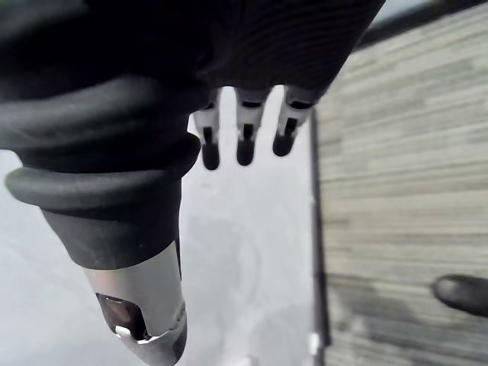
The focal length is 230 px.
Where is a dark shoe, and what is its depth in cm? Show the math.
Location: (461, 293)
Edge pixels: (457, 309), (463, 274)
Size in pixels = sqrt((463 - 457)**2 + (309 - 274)**2) = 36 px
Real size ~ 6.8 cm
Distance = focal length * real size / size in pixels = 230 * 6.8 / 36 = 43.4 cm
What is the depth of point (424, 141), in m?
0.530
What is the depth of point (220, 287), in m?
0.320
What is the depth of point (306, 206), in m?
0.586
